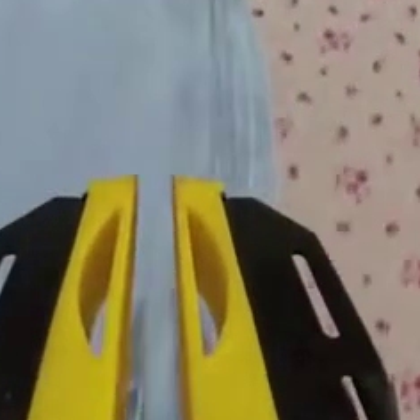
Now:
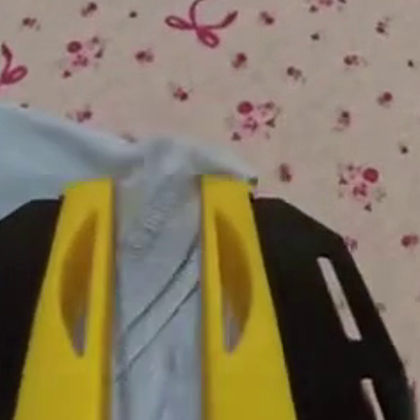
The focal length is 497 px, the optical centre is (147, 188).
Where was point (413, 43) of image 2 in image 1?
[402, 79]
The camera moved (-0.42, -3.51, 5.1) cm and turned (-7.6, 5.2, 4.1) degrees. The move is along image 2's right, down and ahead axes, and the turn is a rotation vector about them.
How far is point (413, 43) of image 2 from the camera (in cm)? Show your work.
Match in image 1: (402, 79)
Lens distortion: too large to triangulate
Depth by eye: about 17.9 cm
